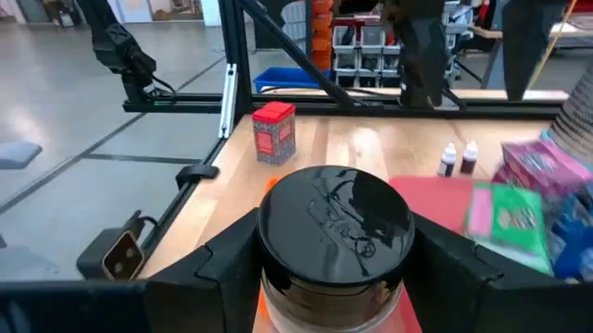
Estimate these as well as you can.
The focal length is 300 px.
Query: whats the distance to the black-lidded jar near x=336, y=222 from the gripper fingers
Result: Distance is 23mm.
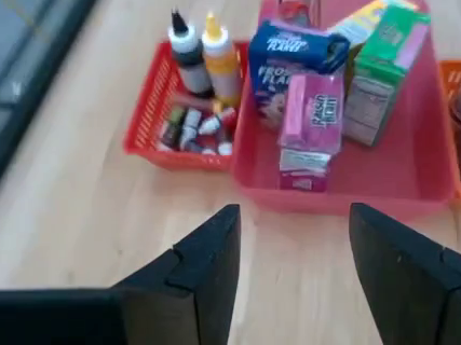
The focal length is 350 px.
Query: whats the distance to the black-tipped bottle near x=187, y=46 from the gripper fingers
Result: Distance is 285mm.
